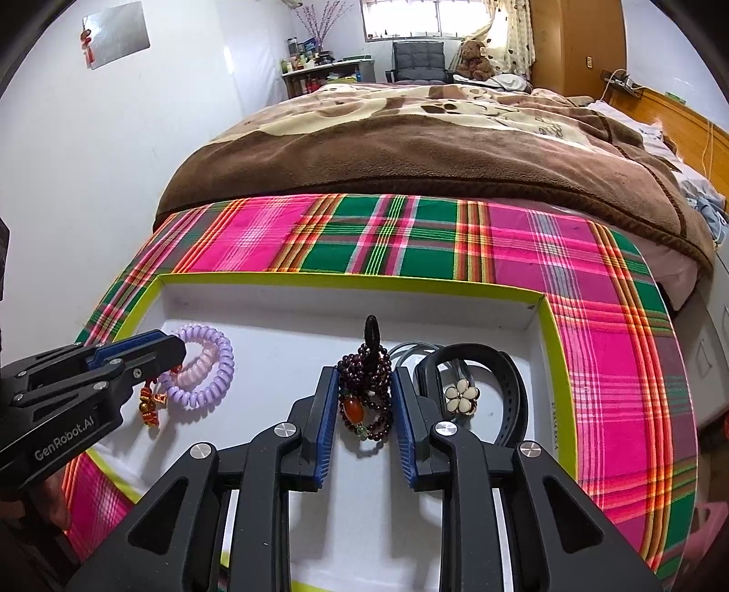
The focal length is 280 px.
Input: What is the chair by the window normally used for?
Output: Sitting on
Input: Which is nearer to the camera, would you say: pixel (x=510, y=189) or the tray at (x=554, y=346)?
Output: the tray at (x=554, y=346)
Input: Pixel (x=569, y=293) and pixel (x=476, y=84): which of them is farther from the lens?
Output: pixel (x=476, y=84)
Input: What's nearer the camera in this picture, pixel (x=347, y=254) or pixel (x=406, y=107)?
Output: pixel (x=347, y=254)
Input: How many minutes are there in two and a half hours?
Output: 150 minutes
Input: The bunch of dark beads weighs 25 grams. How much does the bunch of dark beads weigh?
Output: The bunch of dark beads weighs 25 grams.
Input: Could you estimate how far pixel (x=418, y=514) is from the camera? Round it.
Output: 10 centimetres
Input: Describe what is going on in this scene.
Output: A gripper is closing around a bunch of dark beads in a shallow white box, which also holds coiled bands and a black strap. The box rests on a plaid cloth in a bedroom. Behind it are a bed with a brown blanket, a desk, a chair and a teddy bear near a window.
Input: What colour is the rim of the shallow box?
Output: Lime green
